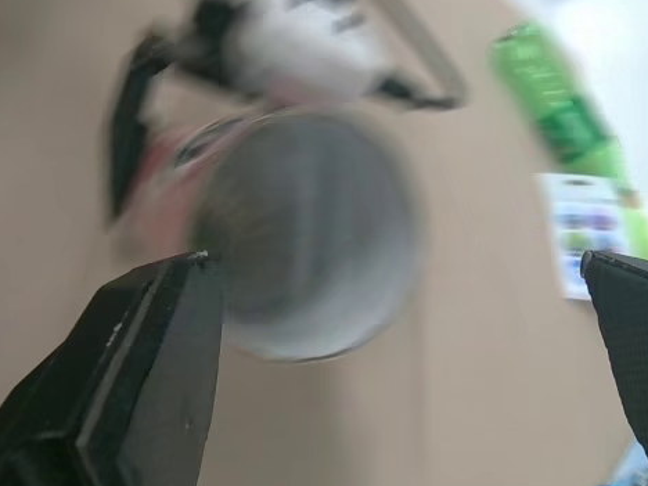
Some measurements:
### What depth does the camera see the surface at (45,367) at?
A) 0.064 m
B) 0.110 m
A

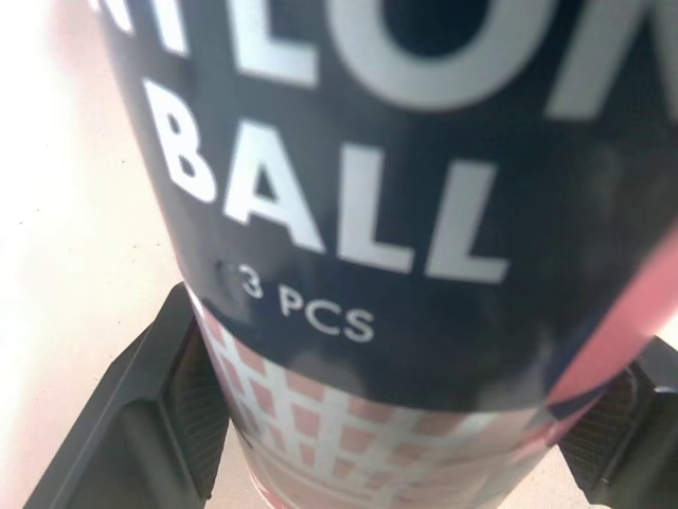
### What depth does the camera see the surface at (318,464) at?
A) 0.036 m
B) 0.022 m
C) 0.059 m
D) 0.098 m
C

